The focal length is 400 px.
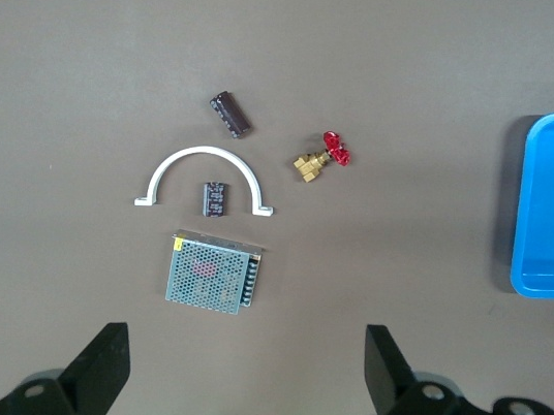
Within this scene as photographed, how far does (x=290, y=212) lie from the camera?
0.595 metres

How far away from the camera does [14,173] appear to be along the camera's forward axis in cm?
59.3

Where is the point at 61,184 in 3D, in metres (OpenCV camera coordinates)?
(-0.325, -0.035, 0.595)

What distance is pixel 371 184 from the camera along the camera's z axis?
1.913 ft

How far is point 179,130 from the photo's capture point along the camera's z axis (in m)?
0.573

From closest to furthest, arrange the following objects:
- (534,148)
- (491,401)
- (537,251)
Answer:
(534,148) < (537,251) < (491,401)

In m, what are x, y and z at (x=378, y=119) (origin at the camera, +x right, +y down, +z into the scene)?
(0.143, -0.125, 0.563)

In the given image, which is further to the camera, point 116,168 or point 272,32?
point 116,168

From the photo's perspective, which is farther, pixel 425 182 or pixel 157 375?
pixel 157 375

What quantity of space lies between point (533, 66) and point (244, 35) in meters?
0.399

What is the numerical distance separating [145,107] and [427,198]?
429 millimetres

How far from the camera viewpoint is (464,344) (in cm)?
63.4

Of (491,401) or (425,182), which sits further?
(491,401)

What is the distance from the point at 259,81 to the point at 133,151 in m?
0.210

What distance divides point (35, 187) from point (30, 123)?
0.314 feet

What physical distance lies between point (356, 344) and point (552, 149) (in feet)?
1.329

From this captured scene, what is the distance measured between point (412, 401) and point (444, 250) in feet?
1.783

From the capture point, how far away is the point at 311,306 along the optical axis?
627mm

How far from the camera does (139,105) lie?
56.7 centimetres

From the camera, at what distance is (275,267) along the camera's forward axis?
615 millimetres

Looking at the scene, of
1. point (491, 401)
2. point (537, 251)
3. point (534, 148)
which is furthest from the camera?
point (491, 401)

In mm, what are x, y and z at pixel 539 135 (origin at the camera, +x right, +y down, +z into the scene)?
(366, -101, 557)

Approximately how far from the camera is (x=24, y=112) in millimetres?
572
